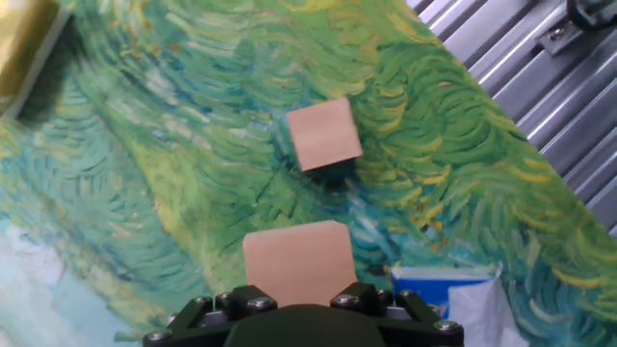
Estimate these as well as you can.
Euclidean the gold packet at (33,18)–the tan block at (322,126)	294 millimeters.
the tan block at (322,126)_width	61 millimeters.
